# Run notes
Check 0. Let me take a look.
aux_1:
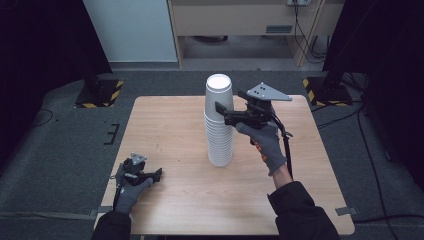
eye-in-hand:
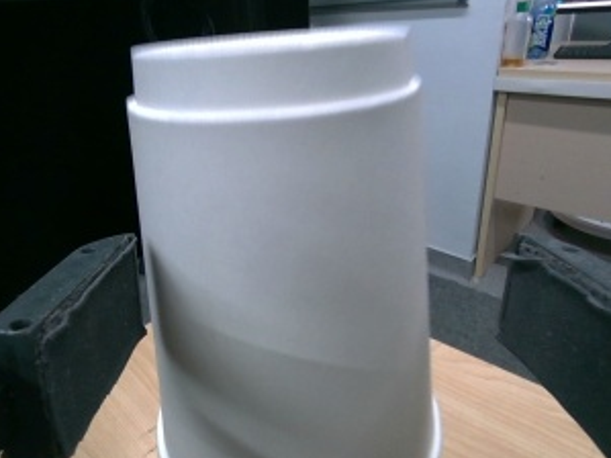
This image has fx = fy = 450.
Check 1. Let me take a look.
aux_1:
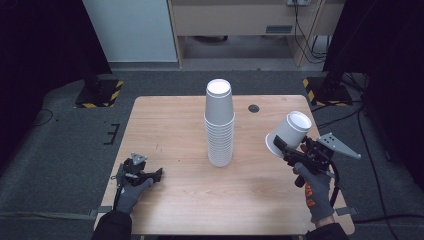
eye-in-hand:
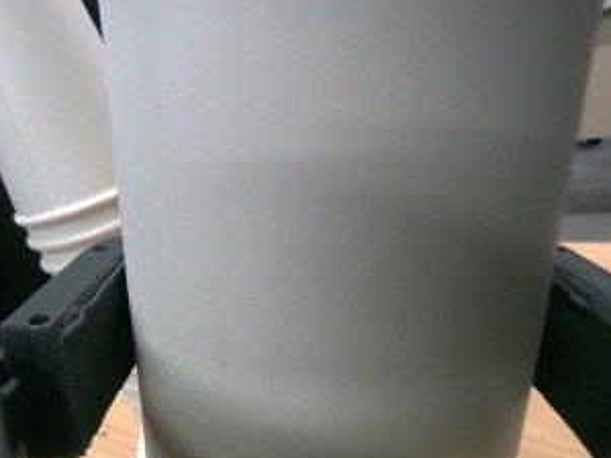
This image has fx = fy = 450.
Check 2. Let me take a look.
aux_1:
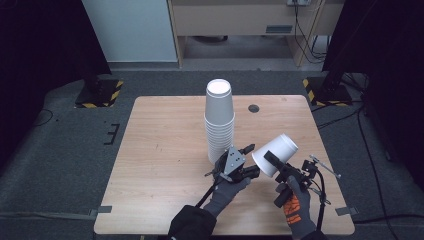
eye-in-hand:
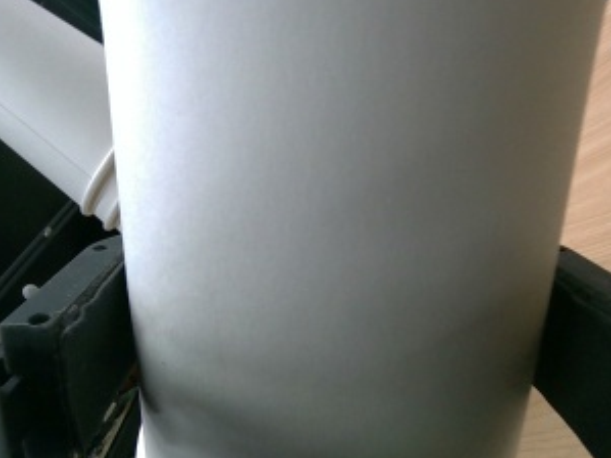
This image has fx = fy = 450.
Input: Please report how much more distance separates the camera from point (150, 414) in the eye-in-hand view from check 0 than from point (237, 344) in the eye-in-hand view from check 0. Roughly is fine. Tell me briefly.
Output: Just about 35 cm.
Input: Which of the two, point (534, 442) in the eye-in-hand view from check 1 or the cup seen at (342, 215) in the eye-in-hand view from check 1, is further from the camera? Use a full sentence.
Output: It would be point (534, 442) in the eye-in-hand view from check 1.
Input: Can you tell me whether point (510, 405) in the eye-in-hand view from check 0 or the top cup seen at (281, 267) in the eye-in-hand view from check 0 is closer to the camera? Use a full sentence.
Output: The nearer one is the top cup seen at (281, 267) in the eye-in-hand view from check 0.
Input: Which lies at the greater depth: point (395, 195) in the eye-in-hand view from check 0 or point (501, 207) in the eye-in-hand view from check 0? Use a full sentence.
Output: Point (501, 207) in the eye-in-hand view from check 0 is the farther one.
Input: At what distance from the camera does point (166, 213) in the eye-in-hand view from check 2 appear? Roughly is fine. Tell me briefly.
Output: Its depth is about 6 cm.
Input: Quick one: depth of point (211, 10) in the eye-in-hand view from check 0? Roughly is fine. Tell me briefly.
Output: I'd estimate 147 cm.
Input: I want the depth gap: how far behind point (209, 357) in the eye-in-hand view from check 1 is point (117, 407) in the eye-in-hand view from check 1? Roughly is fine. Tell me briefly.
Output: My estimate is 37 cm.
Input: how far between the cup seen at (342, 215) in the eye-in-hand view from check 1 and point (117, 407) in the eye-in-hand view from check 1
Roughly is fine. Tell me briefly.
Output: The distance is about 47 cm.
